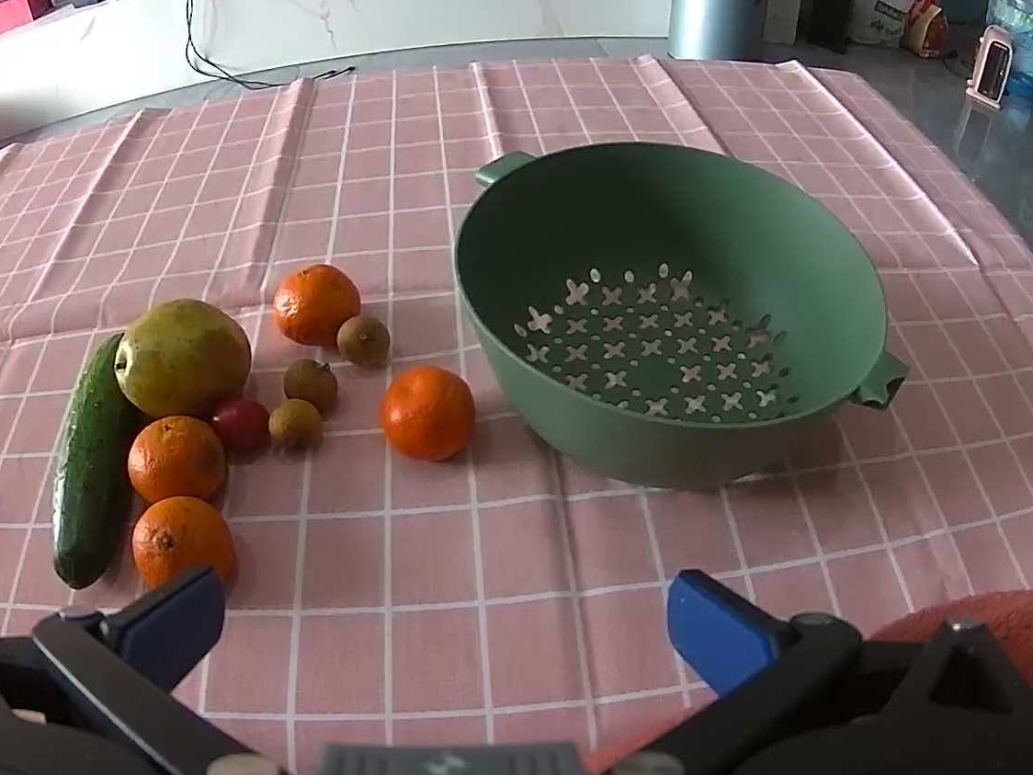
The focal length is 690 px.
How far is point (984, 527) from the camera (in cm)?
26.5
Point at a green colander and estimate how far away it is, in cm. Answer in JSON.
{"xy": [652, 196], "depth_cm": 35.7}
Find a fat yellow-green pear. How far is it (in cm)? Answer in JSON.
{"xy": [184, 359], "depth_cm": 30.7}
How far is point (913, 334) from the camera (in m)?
0.349
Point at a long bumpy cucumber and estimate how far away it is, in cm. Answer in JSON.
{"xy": [89, 467], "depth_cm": 29.3}
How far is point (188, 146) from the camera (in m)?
0.552
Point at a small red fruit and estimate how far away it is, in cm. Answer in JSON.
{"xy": [241, 423], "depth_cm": 31.9}
